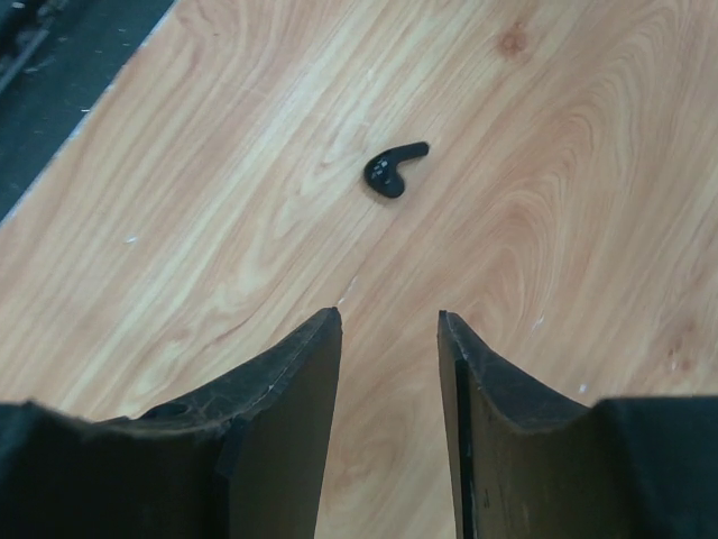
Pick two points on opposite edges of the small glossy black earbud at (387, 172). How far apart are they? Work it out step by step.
Actual size ≈ 2.3 cm
Endpoints: (376, 191), (406, 145)
Apparent size = √((406 - 376)² + (191 - 145)²) = 55 px
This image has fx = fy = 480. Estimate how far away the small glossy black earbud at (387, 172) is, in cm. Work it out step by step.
Distance = focal length × actual size / apparent size = 480 × 2.3 / 55 = 20.1 cm
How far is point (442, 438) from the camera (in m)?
0.21
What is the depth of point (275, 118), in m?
0.19
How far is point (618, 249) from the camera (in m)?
0.23
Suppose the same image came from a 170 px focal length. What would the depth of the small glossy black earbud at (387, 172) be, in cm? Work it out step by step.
Distance = focal length × actual size / apparent size = 170 × 2.3 / 55 = 7.1 cm
